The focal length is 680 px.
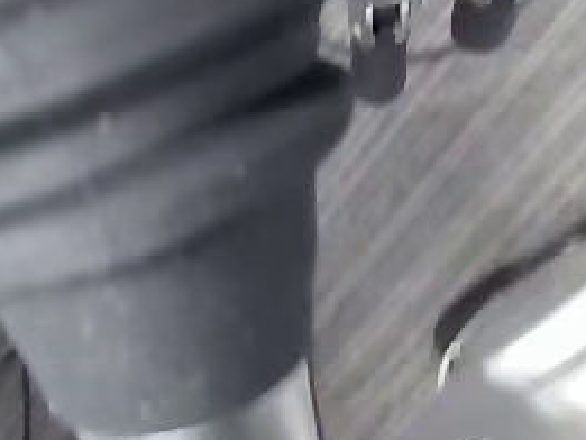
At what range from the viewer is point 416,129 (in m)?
0.590

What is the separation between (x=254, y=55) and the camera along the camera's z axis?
5.3 centimetres

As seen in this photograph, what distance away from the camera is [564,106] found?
0.585m

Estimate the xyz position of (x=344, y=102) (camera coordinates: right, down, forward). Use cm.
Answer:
(0.4, -1.0, 6.1)

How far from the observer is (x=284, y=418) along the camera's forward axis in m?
0.065

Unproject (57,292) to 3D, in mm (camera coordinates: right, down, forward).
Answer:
(-18, 6, 51)

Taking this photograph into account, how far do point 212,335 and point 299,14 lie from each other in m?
0.027

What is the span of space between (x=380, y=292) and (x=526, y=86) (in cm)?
20.1

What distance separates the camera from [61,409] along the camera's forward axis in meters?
0.060

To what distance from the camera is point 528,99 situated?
0.586 meters

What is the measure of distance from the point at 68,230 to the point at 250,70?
0.019 m

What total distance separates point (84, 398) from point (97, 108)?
1.02 inches

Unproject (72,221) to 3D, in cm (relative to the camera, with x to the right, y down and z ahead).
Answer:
(-1.6, 0.0, 4.8)

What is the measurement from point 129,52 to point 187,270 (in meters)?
0.017

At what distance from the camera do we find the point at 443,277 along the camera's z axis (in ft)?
1.966

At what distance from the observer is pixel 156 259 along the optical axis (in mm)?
51

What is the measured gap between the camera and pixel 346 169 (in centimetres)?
59.5
